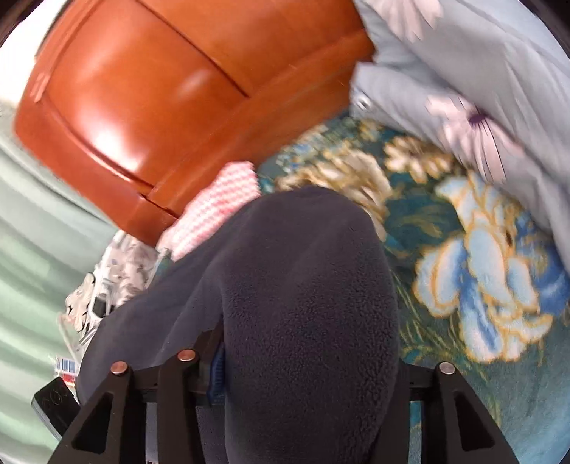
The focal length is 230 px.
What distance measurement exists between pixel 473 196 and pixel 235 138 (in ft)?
1.256

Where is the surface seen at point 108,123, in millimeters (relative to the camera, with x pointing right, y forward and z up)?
(-321, 301, 209)

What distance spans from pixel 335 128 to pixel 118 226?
0.528 metres

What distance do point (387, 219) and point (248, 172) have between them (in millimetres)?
271

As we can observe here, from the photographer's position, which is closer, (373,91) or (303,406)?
(303,406)

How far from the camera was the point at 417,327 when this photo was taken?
0.165m

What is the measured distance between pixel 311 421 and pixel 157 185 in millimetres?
483

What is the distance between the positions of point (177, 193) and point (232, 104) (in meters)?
0.216

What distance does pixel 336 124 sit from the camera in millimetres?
372

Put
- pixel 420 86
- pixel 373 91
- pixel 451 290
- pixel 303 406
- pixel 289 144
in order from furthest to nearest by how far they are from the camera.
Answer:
pixel 289 144, pixel 373 91, pixel 420 86, pixel 451 290, pixel 303 406

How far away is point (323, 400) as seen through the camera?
0.060 meters

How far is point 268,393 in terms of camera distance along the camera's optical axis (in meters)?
0.067

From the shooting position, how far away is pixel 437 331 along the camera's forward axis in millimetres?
153

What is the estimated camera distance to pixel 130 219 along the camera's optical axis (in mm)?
462

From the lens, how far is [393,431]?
0.039 meters

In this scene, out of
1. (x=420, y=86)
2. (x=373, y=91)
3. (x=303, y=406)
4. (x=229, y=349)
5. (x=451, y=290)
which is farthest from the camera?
(x=373, y=91)

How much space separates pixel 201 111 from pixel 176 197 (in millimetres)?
193

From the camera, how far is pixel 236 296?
104 mm

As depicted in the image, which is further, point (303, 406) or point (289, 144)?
point (289, 144)

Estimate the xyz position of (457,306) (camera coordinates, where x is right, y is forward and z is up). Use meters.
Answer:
(0.151, 0.153, -0.061)

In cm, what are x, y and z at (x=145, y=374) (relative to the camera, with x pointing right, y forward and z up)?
(-5.3, 6.4, -5.3)

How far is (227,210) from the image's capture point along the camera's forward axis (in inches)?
15.77

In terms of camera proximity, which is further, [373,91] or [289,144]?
[289,144]
